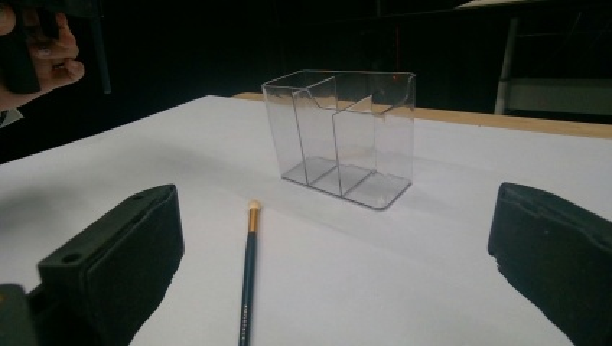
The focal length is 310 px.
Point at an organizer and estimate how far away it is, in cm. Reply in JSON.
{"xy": [347, 137], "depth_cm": 25.1}
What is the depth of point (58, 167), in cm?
45.7
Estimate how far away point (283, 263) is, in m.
0.229
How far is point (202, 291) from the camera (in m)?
0.214
